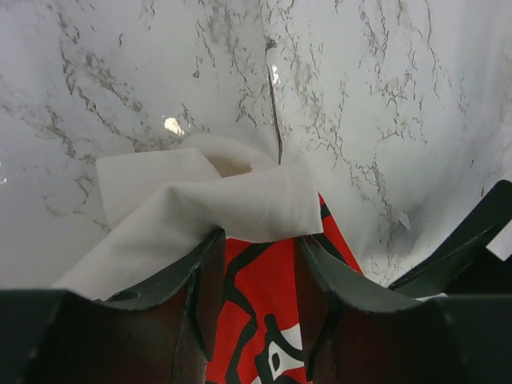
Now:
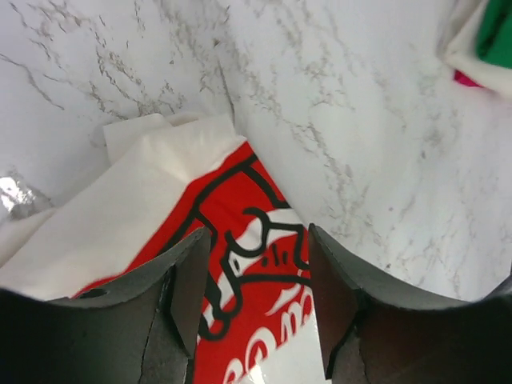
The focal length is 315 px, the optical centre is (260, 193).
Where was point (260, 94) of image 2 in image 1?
[319, 125]
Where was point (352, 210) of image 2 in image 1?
[397, 262]
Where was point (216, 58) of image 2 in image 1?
[266, 68]
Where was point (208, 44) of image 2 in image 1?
[257, 45]
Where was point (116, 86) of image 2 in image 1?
[97, 115]
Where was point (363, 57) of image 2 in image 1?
[452, 73]
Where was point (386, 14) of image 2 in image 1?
[492, 13]
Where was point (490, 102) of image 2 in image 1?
out of view
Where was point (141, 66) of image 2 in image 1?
[143, 80]
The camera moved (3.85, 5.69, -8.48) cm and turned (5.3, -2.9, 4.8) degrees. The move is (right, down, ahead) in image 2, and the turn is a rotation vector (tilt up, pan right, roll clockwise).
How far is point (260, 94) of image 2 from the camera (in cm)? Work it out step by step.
In image 1: (319, 125)
Lens distortion: small
With the camera's turn undone = (319, 125) rotated by (-5.3, 2.9, -4.8) degrees = (330, 149)
Parallax in x = 330 - 260 = 70 px
Pixels from centre = 330 - 260 = 70 px
Depth = (focal length · move right - pixels from centre · move ahead) / parallax = (315 · 3.85 - 70 · (-8.48)) / 70 = (1212.75 - (-593.6)) / 70 = 1806.35 / 70 = 25.8 cm
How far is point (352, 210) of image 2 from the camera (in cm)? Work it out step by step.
In image 1: (397, 262)
Lens distortion: small
With the camera's turn undone = (397, 262) rotated by (-5.3, 2.9, -4.8) degrees = (427, 282)
Parallax in x = 427 - 352 = 75 px
Pixels from centre = 427 - 260 = 167 px
Depth = (focal length · move right - pixels from centre · move ahead) / parallax = (315 · 3.85 - 167 · (-8.48)) / 75 = (1212.75 - (-1416.16)) / 75 = 2628.91 / 75 = 35.1 cm
